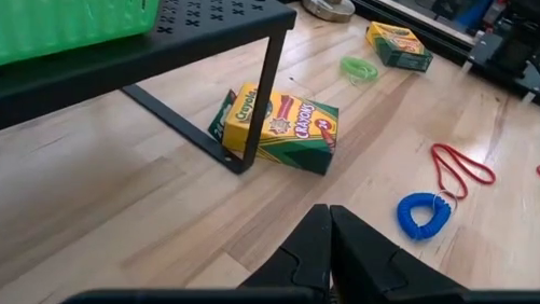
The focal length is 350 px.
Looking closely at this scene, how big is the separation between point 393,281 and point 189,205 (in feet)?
0.710

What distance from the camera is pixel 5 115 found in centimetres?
11.1

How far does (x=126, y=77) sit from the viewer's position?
0.138 meters

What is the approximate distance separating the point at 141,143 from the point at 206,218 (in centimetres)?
9.1

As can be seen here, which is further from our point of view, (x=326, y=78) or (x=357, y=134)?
(x=326, y=78)

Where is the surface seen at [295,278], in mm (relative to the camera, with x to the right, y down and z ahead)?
(5, 23, 62)

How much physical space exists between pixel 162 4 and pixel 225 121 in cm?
13.0

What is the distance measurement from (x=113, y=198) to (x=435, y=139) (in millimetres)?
334

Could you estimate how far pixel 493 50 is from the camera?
0.587 meters

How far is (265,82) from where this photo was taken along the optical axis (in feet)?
0.771

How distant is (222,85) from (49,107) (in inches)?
10.57

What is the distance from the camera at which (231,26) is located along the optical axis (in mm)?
174

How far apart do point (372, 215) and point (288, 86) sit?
0.189 meters

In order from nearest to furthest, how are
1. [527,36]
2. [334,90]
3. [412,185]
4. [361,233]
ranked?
[361,233]
[412,185]
[334,90]
[527,36]

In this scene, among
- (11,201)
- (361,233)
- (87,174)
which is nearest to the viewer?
(361,233)

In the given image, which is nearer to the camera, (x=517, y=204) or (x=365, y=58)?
(x=517, y=204)

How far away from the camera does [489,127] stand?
438mm

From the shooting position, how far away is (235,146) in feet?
0.994

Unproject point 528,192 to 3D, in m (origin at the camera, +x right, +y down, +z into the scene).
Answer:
(0.279, 0.043, 0.351)

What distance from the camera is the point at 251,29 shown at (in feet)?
0.607

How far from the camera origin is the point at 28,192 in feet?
0.795

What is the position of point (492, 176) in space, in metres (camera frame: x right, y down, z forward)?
(0.242, 0.026, 0.359)

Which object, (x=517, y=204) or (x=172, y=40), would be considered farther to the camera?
(x=517, y=204)
